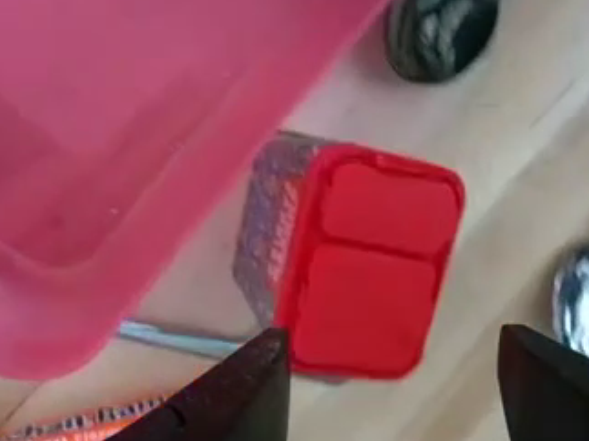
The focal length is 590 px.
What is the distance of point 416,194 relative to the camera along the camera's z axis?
0.16m

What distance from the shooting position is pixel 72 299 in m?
0.22

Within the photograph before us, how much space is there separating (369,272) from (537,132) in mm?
142

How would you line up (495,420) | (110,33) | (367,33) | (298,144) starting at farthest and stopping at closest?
(495,420), (367,33), (110,33), (298,144)

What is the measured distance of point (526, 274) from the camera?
27.2 cm

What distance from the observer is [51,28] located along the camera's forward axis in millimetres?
206

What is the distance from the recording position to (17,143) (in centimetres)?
21.0

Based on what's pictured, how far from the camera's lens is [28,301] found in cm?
20.6

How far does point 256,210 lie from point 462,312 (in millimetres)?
115

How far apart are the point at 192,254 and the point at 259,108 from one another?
6.1cm

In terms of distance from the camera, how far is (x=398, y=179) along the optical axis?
0.525 ft

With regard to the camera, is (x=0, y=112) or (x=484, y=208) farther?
(x=484, y=208)

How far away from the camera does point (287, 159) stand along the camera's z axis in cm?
18.8

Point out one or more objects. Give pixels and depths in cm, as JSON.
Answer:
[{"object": "red lid", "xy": [367, 268], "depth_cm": 16.2}, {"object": "pink bin", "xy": [30, 113], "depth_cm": 20.9}]

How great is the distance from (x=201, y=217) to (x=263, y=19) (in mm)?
94

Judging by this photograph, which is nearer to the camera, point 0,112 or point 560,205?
point 0,112

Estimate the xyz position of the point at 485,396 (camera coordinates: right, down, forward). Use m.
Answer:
(0.094, 0.086, 0.279)

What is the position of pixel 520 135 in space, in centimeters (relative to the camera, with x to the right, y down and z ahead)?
(10.1, -3.8, 25.8)
